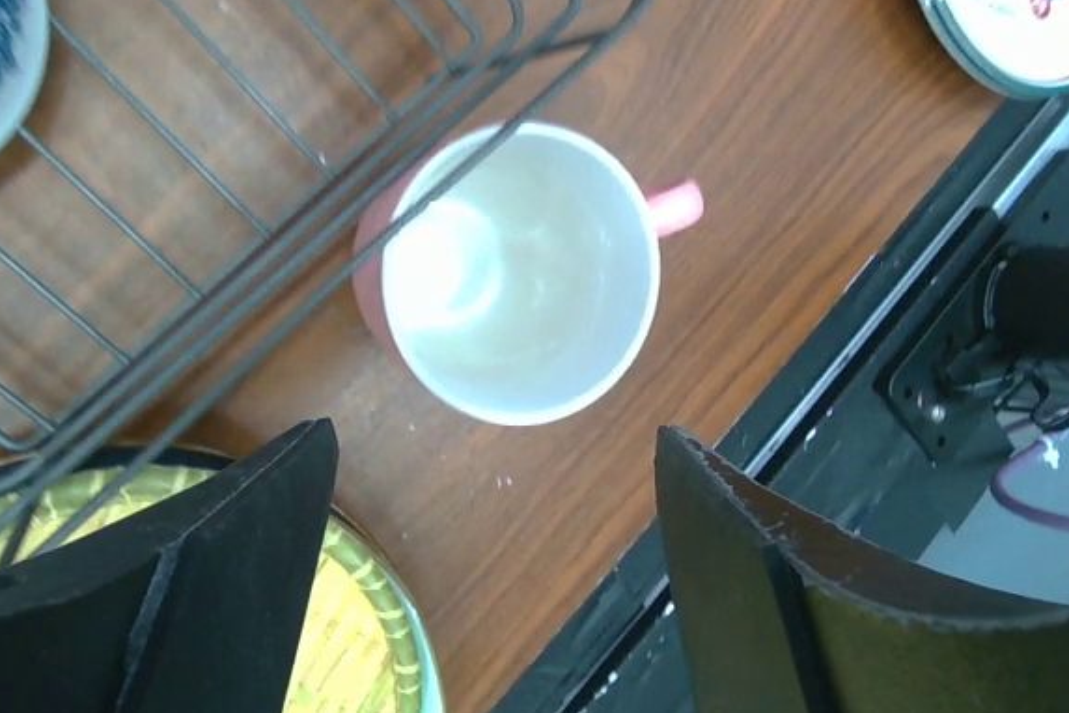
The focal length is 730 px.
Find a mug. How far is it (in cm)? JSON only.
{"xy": [521, 275], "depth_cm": 28.1}
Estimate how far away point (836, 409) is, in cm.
38.0
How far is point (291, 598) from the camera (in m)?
0.118
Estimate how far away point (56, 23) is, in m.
0.234
